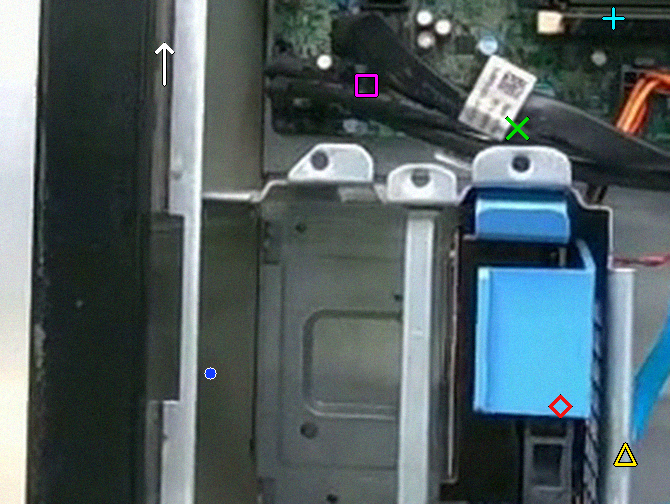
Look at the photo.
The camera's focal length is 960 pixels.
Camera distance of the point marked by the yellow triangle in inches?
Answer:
Measured from the camera, the point marked by the yellow triangle is 7.0in away.
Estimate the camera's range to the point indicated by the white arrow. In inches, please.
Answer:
Relative to the camera, the point indicated by the white arrow sits at a depth of 6.4in.
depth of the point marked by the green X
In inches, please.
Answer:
The depth of the point marked by the green X is 9.5in.
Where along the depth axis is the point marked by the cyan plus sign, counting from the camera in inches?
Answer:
Along the camera's viewing axis, the point marked by the cyan plus sign is 10.8in out.
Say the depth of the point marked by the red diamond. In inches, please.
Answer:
The point marked by the red diamond appears at a camera distance of 6.7in.
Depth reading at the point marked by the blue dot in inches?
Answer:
By my estimate, the point marked by the blue dot is 10.5in from the camera.
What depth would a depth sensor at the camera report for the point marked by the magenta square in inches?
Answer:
From the viewpoint of this photo, the point marked by the magenta square is 10.4in away.
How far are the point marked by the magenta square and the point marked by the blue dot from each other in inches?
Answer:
The real-world distance between the point marked by the magenta square and the point marked by the blue dot is approximately 3.6in.
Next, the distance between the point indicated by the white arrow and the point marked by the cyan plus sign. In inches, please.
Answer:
distance from the point indicated by the white arrow to the point marked by the cyan plus sign is roughly 6.4in
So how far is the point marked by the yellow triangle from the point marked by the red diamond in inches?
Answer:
From the point marked by the yellow triangle to the point marked by the red diamond it is 0.8in.
